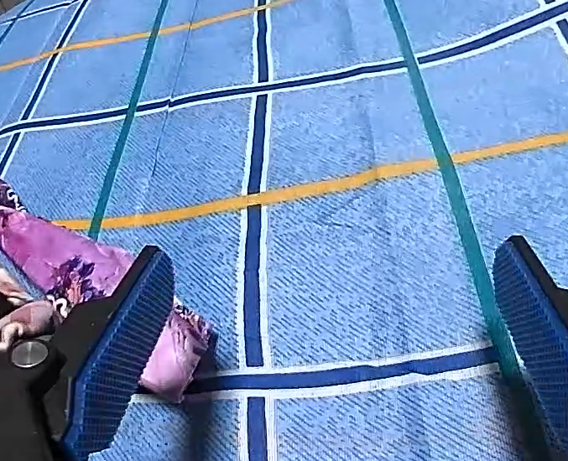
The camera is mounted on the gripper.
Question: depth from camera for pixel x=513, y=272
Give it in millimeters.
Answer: 105 millimeters

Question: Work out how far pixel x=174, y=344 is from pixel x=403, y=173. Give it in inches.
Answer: 4.2 inches

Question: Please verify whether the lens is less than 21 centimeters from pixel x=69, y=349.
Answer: Yep

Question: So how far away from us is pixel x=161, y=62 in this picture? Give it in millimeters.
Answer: 298 millimeters

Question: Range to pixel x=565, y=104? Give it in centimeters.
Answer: 18.8 centimeters

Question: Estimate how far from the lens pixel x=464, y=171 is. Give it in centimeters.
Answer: 18.6 centimeters

